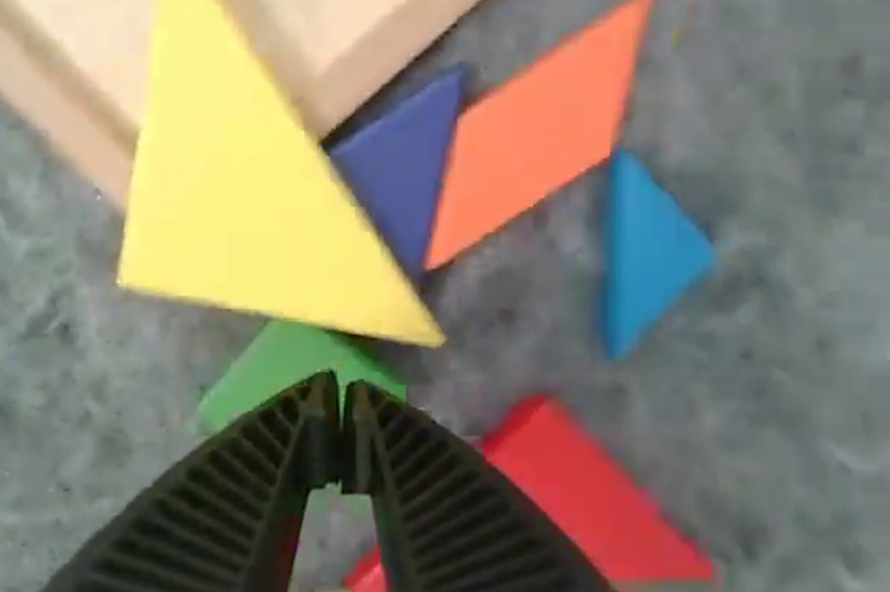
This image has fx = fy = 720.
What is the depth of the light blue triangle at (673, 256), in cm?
16.8
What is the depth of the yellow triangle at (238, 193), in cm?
13.9
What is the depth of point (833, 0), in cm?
16.4
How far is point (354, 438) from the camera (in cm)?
11.8
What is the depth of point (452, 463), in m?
0.106
